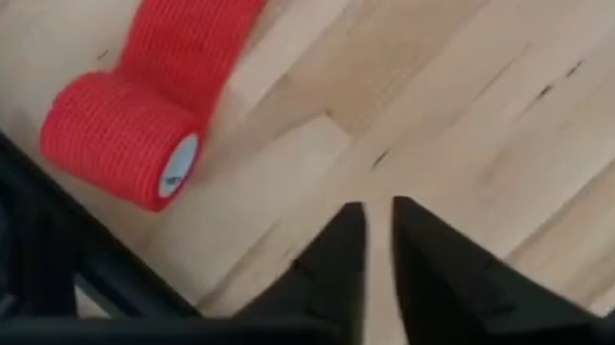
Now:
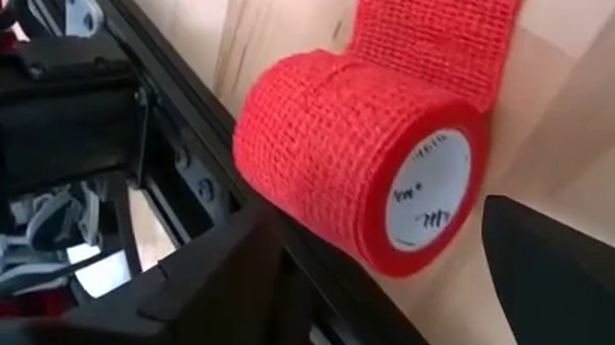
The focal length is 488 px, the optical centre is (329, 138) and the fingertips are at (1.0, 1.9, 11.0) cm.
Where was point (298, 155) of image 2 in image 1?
[110, 140]
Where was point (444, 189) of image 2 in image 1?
[181, 165]
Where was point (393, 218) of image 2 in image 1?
[162, 179]
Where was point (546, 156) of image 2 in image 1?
[232, 154]
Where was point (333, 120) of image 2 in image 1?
[135, 123]
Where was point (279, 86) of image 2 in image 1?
[89, 95]
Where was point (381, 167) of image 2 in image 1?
[165, 152]
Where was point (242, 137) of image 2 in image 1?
[54, 124]
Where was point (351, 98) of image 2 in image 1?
[146, 111]
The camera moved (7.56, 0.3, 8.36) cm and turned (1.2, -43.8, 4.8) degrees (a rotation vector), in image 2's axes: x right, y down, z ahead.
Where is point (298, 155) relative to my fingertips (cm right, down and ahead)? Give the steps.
Match in image 1: (110, 140)
Lens distortion: small
Corrected for the turn = (110, 140) rotated by (-1.2, 43.8, -4.8) degrees = (504, 152)
Shift in x = 504 - 298 = 206 px
Pixels from centre = 504 - 329 = 175 px
Depth = (focal length × move right - pixels from centre × move ahead) / shift = (488 × 7.56 - 175 × 8.36) / 206 = (3689.28 - 1463) / 206 = 2226.28 / 206 = 10.8 cm
Right of the camera = (x - centre x) × depth / focal length = (298 - 329) × 10.8 / 488 = -0.7 cm
Down from the camera = (y - centre y) × depth / focal length = (155 - 138) × 10.8 / 488 = 0.4 cm
Offset = (right, down, depth) - fingertips = (-0.7, 0.4, 10.8) - (1.0, 1.9, 11.0) = (-1.7, -1.5, -0.2) cm
If I closed now, would that point be between the fingertips? maybe
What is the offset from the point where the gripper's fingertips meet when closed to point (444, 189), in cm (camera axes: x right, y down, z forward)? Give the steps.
Match in image 1: (181, 165)
Lens distortion: small
Corrected for the turn = (181, 165) rotated by (-1.2, 43.8, -4.8) degrees = (580, 174)
Shift in x = 580 - 444 = 136 px
Pixels from centre = 580 - 329 = 251 px
Depth = (focal length × move right - pixels from centre × move ahead) / shift = (488 × 7.56 - 251 × 8.36) / 136 = (3689.28 - 2098.36) / 136 = 1590.92 / 136 = 11.7 cm
Right of the camera = (x - centre x) × depth / focal length = (444 - 329) × 11.7 / 488 = 2.8 cm
Down from the camera = (y - centre y) × depth / focal length = (189 - 138) × 11.7 / 488 = 1.2 cm
Offset = (right, down, depth) - fingertips = (2.8, 1.2, 11.7) - (1.0, 1.9, 11.0) = (1.8, -0.7, 0.7) cm
If I closed now, would that point be between the fingertips? maybe
